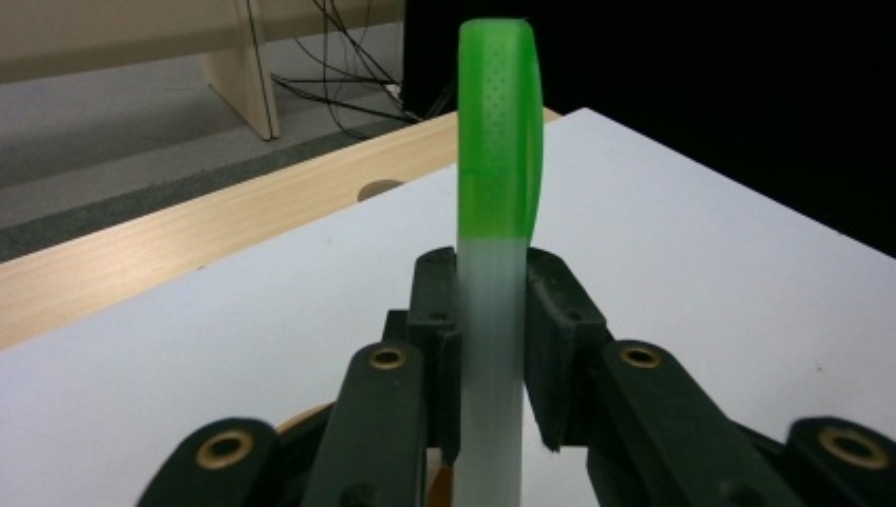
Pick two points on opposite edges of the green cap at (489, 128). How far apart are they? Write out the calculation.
Physical size: about 1.7 cm
Edges: (459, 128), (542, 128)
Apparent size = 542 - 459 = 83 px
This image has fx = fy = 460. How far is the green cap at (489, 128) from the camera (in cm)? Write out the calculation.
Distance = focal length * physical size / apparent size = 460 * 1.7 / 83 = 9.4 cm
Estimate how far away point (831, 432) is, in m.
0.059
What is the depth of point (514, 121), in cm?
8.8
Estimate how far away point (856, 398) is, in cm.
25.2
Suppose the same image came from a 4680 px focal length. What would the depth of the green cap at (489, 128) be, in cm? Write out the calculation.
Distance = focal length * physical size / apparent size = 4680 * 1.7 / 83 = 95.9 cm
